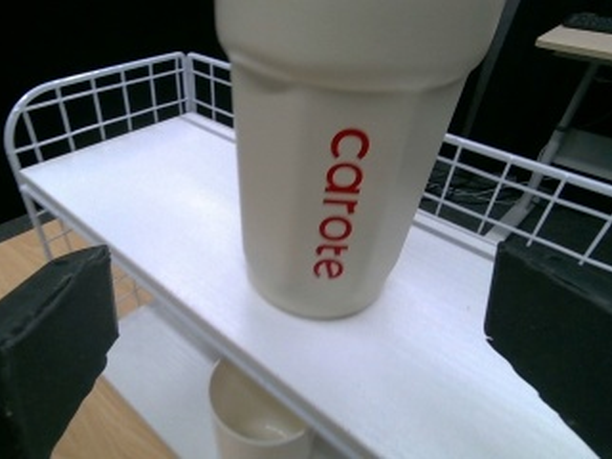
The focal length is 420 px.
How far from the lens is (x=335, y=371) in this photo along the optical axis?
6.33 inches

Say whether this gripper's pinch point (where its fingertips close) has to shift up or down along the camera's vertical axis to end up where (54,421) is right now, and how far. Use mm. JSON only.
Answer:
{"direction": "down", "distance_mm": 25}

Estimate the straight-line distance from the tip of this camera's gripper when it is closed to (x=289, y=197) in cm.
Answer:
3.2

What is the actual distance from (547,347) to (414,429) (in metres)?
0.084

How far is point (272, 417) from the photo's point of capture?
31.0cm

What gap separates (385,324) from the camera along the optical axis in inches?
7.19

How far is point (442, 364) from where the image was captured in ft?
0.556

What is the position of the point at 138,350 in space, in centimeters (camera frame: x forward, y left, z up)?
(37.3, 15.6, -11.3)

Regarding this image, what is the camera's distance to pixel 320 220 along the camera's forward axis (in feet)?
0.470

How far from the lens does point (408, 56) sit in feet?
0.351

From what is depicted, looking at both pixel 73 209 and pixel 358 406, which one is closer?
pixel 358 406

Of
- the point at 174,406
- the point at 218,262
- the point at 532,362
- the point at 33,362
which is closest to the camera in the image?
the point at 33,362

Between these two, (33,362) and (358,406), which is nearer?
(33,362)

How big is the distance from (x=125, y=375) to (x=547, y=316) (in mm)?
358

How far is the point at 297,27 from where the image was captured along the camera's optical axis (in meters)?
0.103

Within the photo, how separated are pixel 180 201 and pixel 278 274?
0.332ft

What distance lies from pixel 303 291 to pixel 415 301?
0.059 m

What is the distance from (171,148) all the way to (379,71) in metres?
0.215

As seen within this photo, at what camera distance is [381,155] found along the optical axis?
12.8 cm

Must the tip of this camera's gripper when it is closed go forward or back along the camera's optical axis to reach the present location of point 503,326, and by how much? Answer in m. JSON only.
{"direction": "back", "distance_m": 0.025}

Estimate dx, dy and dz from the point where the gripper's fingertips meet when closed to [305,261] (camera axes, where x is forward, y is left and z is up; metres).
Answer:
(0.043, -0.002, -0.005)

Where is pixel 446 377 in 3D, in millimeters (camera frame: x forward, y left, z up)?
(165, -53, -57)

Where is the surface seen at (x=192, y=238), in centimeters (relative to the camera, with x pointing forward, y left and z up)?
(21.4, 6.0, -0.5)

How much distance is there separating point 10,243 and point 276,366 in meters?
0.484

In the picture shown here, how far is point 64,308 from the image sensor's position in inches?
2.58

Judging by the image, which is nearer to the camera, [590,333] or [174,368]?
[590,333]

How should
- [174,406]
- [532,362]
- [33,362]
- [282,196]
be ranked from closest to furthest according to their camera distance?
1. [33,362]
2. [532,362]
3. [282,196]
4. [174,406]
